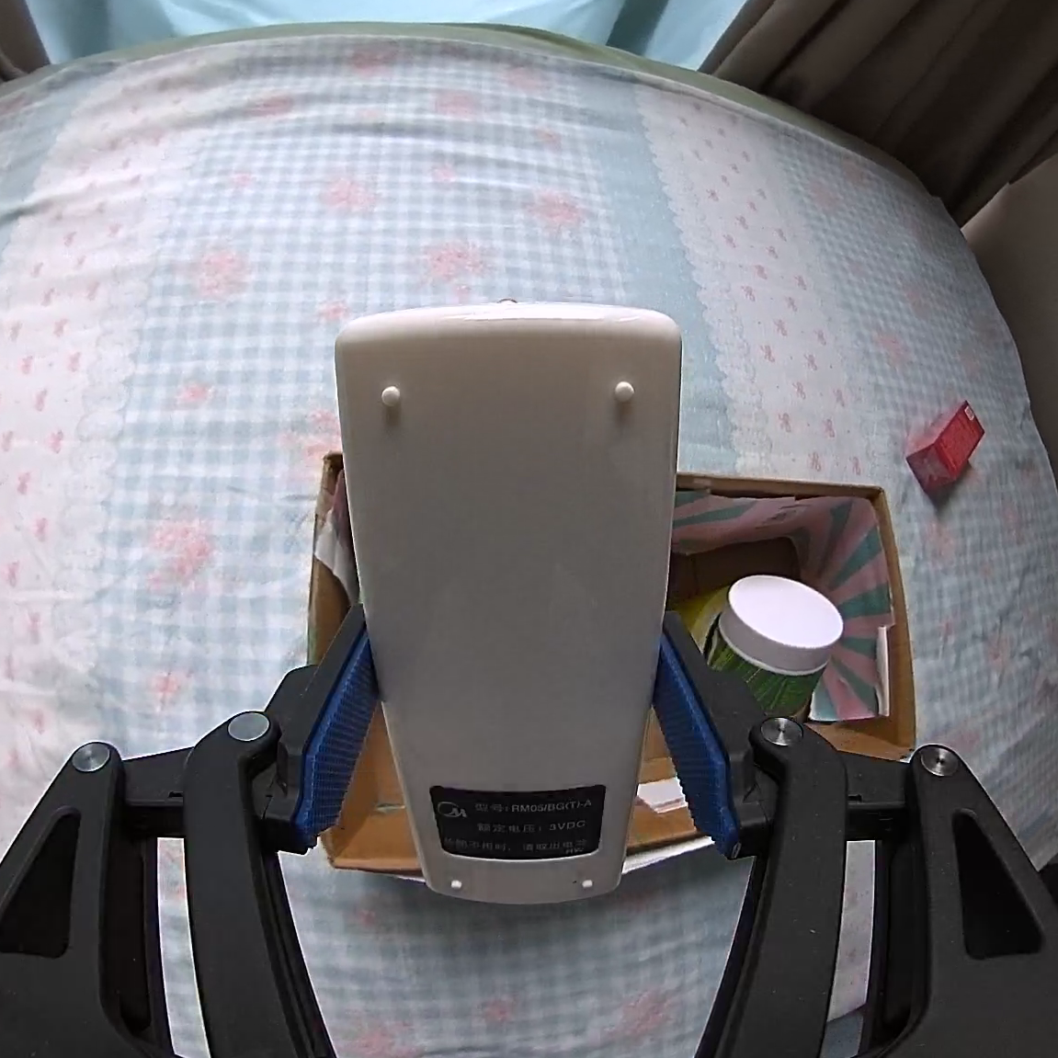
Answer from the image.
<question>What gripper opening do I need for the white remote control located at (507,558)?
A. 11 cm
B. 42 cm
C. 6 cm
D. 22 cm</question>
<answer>C</answer>
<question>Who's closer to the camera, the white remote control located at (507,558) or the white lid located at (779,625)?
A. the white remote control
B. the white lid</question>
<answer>A</answer>
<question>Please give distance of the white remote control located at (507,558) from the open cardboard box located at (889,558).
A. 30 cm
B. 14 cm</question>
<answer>A</answer>
